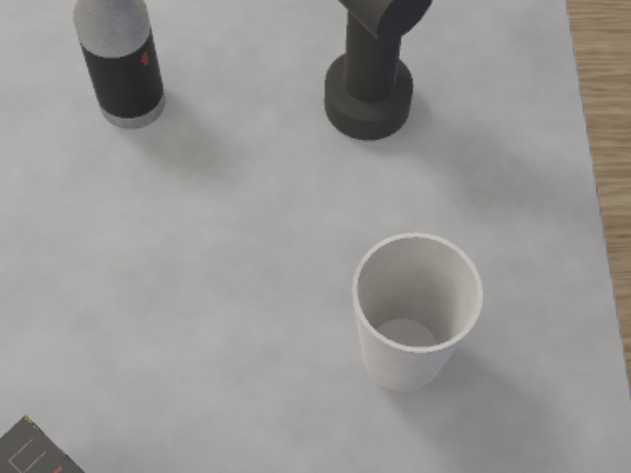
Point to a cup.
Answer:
(413, 307)

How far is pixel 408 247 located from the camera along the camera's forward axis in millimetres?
675

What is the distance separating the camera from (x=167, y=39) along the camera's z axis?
868 millimetres

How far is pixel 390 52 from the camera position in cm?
75.1

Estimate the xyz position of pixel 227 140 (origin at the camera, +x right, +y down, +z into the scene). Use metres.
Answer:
(-0.068, -0.074, 0.824)

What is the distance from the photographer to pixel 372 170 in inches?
32.04

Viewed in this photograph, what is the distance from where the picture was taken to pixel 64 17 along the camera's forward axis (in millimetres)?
876

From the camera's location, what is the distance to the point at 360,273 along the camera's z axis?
65.5 centimetres

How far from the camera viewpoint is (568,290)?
769 mm

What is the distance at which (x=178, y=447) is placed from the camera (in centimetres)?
71.3
